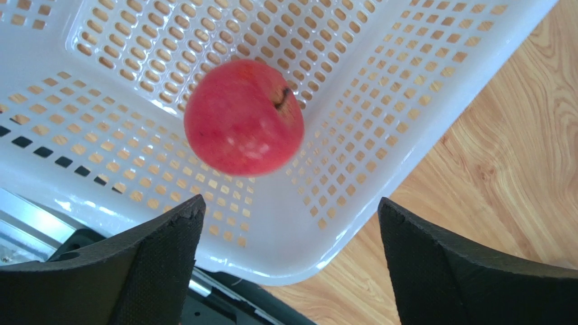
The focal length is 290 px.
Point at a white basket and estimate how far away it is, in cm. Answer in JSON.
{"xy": [292, 264], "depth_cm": 20.0}
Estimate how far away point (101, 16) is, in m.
0.210
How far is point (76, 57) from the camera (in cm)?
21.1
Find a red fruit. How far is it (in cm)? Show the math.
Location: (243, 117)
Endpoints: (213, 69), (271, 172)
Size in the image = √((271 − 213)² + (172 − 69)²) = 118 px
Real size ≈ 7.8 cm
Depth = focal length × real size / size in the image = 290 × 7.8 / 118 = 19.2 cm
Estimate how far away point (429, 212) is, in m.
0.336
